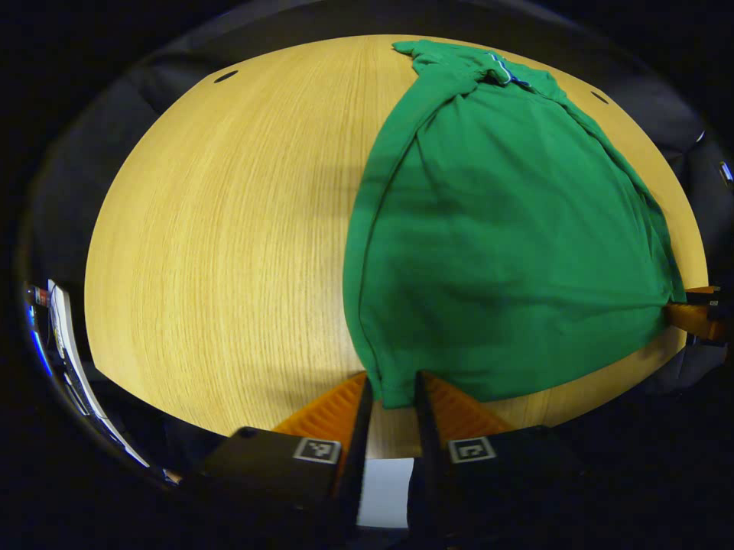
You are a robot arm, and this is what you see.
Question: How far off is the green shirt near column 500, row 244 from whoever took this picture? No need to be exact.
Answer: 14 centimetres.

Question: Is it the case that the round wooden table near column 217, row 252 lies farther from the camera than point column 306, row 424? Answer yes or no.
Answer: Yes.

Question: Estimate depth: point column 438, row 427. No need to be exact.
Answer: 7 centimetres.

Question: How much distance lies between the round wooden table near column 217, row 252 and the green shirt near column 500, row 244, point to point? No need to be exact.
Answer: 19 centimetres.

Question: Checking: how far is point column 488, row 376 from point column 390, row 229? No need to be exact.
Answer: 12 centimetres.

Question: Depth order question: does point column 319, row 147 come after point column 488, row 376 going away from the camera? Answer yes or no.
Answer: Yes.

Question: Give an estimate of the distance between point column 350, row 422 and point column 306, row 424. No need to be exact.
Answer: 2 centimetres.

